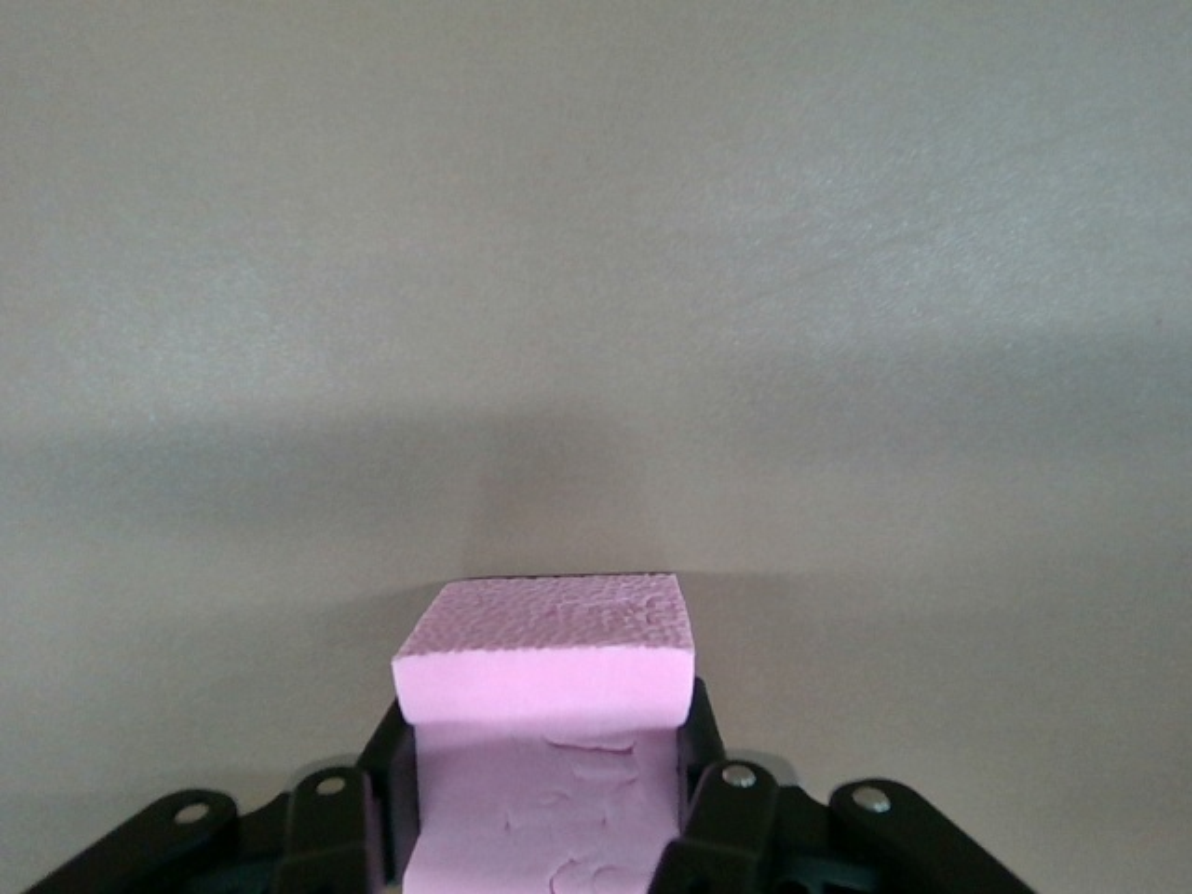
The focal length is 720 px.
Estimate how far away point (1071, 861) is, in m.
0.200
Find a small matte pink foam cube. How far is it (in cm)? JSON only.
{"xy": [568, 652], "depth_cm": 13.2}
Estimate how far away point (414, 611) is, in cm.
19.5
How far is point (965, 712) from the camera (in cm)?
19.5
